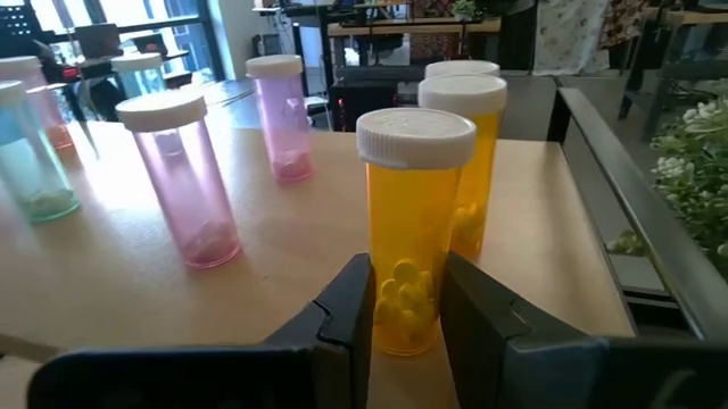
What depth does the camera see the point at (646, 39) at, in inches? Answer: 115.8 inches, roughly.
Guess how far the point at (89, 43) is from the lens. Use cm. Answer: That's 219.8 centimetres.
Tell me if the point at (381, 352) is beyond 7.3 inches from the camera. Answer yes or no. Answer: no
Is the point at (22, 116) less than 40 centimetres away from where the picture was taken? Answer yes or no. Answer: yes
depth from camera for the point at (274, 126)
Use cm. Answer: It's 19.1 centimetres away.
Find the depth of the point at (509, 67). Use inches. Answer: Roughly 176.7 inches from the viewpoint.
